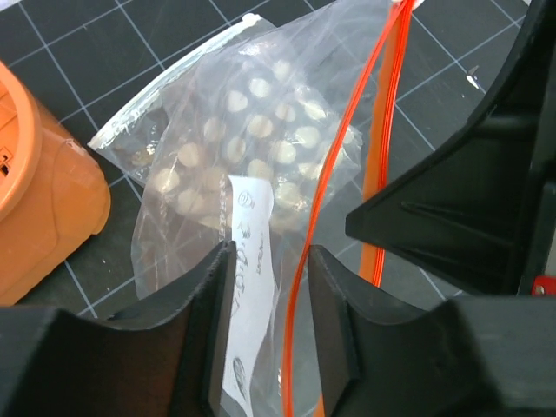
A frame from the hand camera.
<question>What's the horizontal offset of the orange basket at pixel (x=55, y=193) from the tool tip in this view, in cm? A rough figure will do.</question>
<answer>Lining my fingers up with the orange basket takes a sideways move of 18 centimetres left.</answer>
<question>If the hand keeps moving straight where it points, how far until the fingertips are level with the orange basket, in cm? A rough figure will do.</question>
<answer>The forward distance from the fingertips along the gripper's pointing direction to the orange basket is 10 centimetres.</answer>
